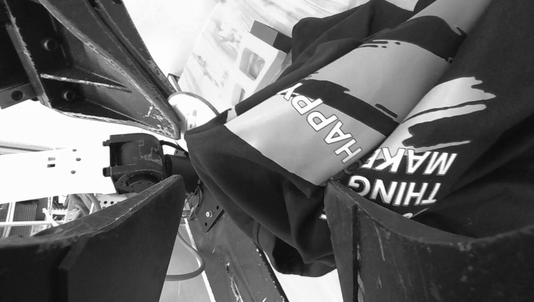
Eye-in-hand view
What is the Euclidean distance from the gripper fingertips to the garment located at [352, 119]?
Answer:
6.1 cm
